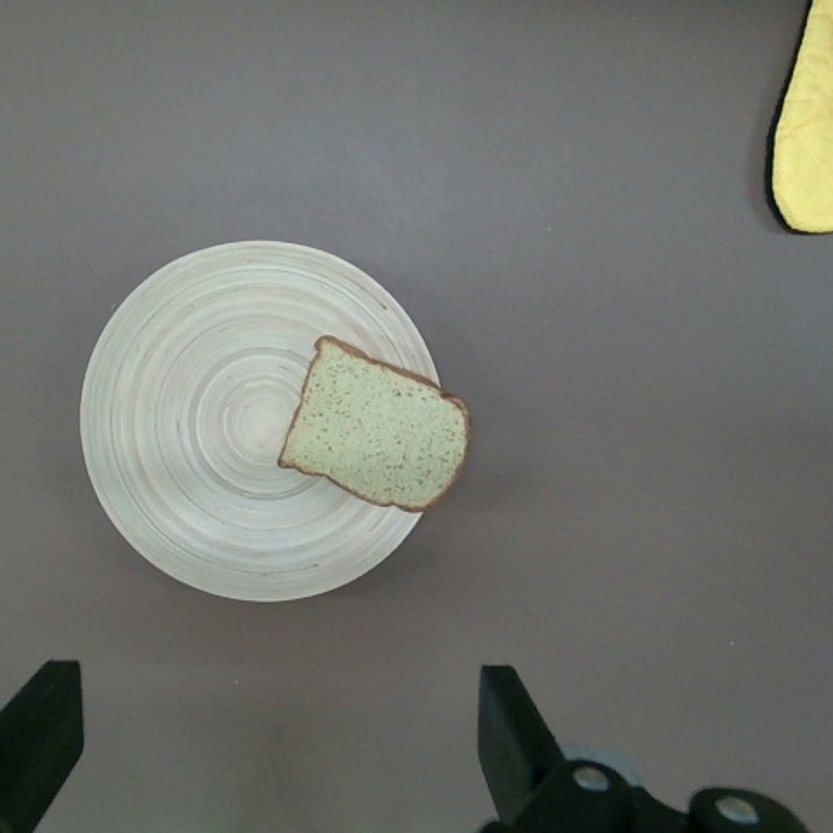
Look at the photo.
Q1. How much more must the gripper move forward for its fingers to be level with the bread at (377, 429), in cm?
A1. 38.0

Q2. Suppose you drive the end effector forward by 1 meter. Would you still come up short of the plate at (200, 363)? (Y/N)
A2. N

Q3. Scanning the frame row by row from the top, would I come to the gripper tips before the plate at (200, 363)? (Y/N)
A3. N

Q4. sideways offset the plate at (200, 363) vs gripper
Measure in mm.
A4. left by 97

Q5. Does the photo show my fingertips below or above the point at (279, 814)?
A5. above

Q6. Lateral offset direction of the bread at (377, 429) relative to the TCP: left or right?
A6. right

